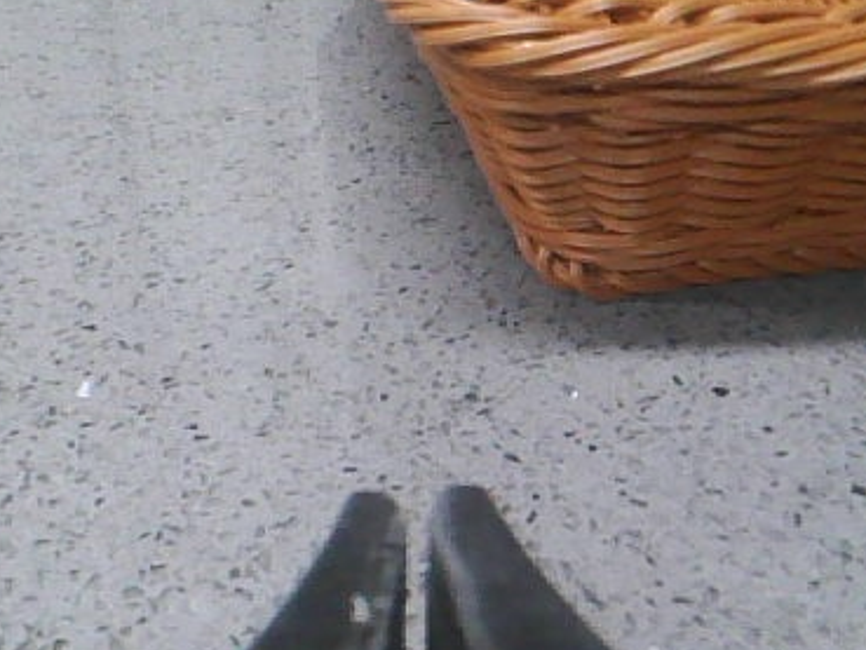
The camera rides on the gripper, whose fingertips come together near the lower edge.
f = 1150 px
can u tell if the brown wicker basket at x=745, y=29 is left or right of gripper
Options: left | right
right
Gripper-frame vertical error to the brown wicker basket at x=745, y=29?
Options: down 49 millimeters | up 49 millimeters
up 49 millimeters
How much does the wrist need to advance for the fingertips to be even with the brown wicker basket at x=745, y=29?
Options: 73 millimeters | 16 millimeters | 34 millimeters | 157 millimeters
73 millimeters
